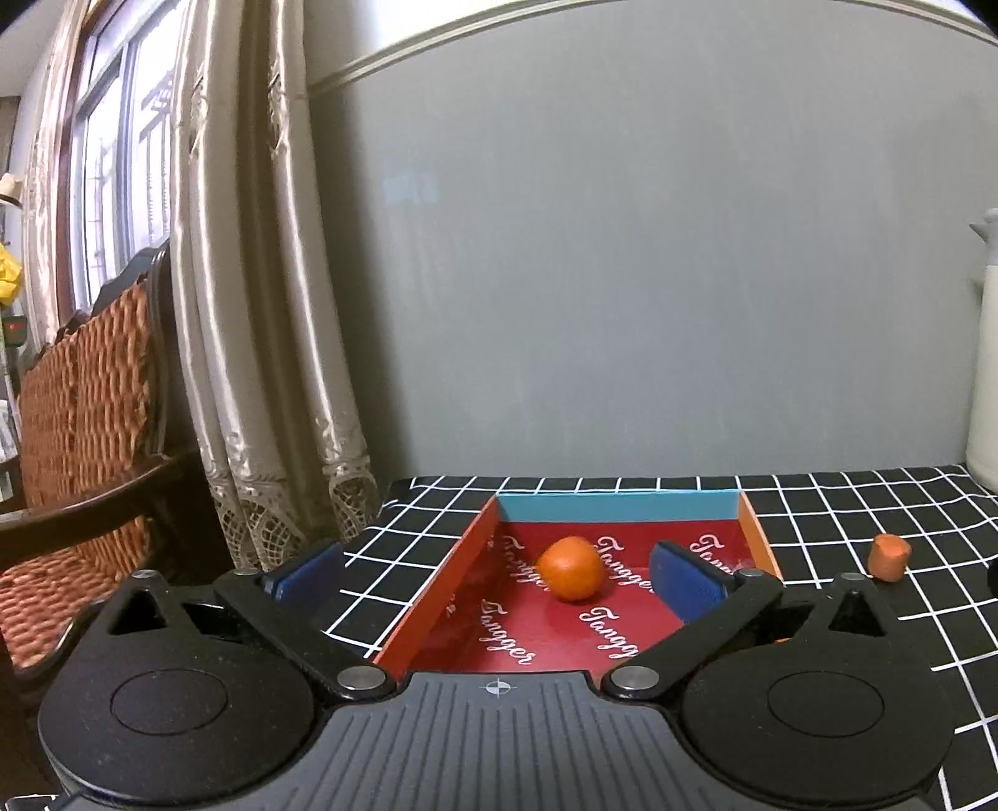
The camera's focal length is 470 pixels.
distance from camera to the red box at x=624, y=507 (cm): 29.1
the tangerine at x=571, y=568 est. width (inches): 1.5
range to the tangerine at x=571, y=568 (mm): 269
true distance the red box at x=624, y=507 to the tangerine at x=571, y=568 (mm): 55
